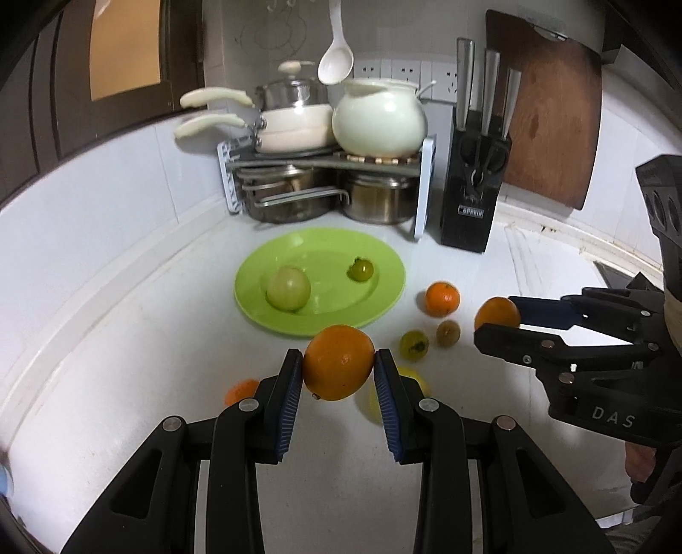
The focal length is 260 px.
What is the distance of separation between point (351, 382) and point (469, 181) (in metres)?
0.358

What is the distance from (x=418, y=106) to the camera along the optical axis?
31.1 centimetres

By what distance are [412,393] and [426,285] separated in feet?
0.891

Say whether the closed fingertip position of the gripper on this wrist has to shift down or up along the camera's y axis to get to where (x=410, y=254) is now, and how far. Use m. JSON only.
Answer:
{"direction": "up", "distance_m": 0.088}

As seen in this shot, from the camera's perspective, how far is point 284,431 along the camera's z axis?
0.072m

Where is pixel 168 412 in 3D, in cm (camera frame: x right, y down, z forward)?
(-16.8, 12.2, 19.8)

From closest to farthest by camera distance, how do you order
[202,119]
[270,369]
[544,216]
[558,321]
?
[558,321], [270,369], [202,119], [544,216]

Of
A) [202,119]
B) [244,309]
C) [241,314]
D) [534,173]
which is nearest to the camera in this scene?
[244,309]

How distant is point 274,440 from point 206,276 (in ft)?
1.181

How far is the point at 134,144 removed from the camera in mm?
281

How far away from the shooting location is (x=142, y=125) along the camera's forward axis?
31.8cm

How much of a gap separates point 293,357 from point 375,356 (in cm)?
3.7

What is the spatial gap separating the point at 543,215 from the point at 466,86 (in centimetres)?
38.6

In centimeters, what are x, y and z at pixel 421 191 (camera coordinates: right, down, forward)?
(12.1, -14.0, 34.9)

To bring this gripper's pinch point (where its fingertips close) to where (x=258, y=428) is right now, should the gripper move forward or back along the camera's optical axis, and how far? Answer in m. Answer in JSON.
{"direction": "back", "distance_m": 0.062}

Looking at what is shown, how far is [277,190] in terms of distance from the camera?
430mm

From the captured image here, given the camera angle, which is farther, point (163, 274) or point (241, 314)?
point (163, 274)

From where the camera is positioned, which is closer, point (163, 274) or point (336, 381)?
point (336, 381)

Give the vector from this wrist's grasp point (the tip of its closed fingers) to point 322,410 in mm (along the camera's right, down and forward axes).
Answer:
(-13, 71, 81)

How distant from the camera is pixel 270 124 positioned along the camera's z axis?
1.279 ft

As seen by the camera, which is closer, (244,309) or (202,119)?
(244,309)

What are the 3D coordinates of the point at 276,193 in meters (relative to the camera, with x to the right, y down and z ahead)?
(-0.108, -0.167, 0.433)

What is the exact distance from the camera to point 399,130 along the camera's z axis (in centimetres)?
32.0

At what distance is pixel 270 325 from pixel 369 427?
14.0 cm

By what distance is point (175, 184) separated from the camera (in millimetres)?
393

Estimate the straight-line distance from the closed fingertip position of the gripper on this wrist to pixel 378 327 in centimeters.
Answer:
16.1

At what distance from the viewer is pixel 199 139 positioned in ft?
1.320
